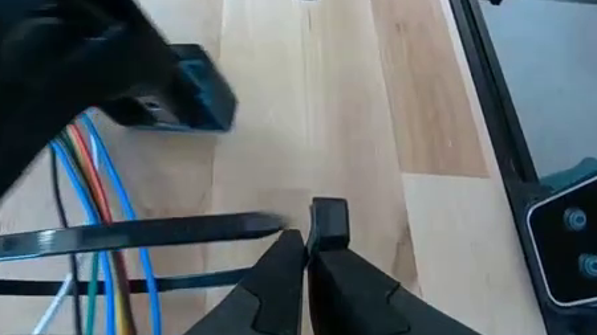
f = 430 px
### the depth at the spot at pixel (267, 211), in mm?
180 mm

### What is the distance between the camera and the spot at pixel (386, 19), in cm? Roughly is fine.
26 cm

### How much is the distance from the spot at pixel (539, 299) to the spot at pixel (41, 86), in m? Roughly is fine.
0.20 m

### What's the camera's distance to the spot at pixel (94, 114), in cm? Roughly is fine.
18 cm

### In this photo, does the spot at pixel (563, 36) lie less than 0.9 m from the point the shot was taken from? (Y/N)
N

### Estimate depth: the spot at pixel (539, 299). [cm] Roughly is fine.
19 cm

